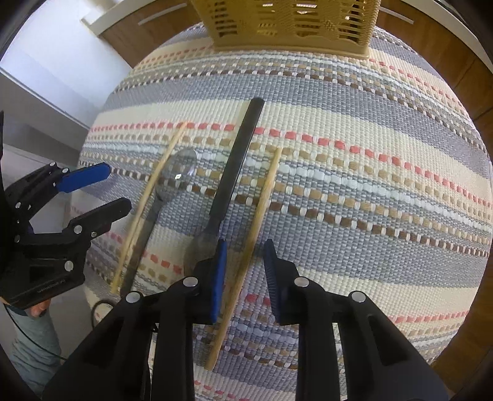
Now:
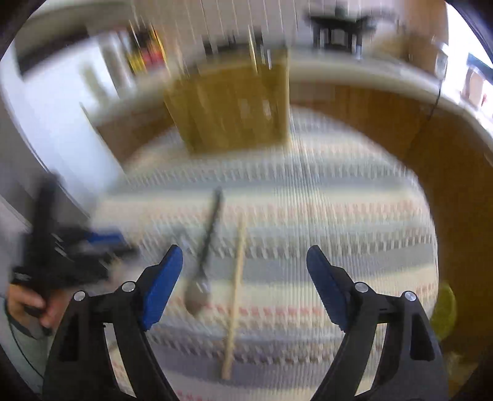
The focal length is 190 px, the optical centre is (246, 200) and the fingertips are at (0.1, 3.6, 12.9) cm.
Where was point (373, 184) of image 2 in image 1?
[461, 151]
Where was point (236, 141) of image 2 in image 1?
[289, 32]
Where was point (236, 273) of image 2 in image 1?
[251, 233]
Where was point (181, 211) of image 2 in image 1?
[193, 126]
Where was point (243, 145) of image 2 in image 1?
[299, 40]
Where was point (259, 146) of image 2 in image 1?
[322, 46]
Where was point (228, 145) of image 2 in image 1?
[276, 36]
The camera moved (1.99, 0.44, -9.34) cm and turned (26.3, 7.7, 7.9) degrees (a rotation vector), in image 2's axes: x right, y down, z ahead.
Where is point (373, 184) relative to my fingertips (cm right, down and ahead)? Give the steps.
In image 1: (461, 151)
Lens distortion: too large to triangulate
Estimated depth ≈ 24.4 cm
Right of the camera ≈ 19.5 cm
Down from the camera ≈ -2.5 cm
From the fingertips = (right, down, depth) - fingertips = (19.5, -2.5, 24.4) - (0.1, 3.6, 12.9) = (19.4, -6.1, 11.5) cm
Would closing now pinch that exact spot? no
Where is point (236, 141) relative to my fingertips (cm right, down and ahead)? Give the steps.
In image 1: (289, 32)
Lens distortion: too large to triangulate
Estimated depth ≈ 29.1 cm
Right of the camera ≈ -1.5 cm
Down from the camera ≈ -9.5 cm
From the fingertips = (right, down, depth) - fingertips = (-1.5, -9.5, 29.1) - (0.1, 3.6, 12.9) = (-1.6, -13.1, 16.2) cm
Would closing now pinch that exact spot? no
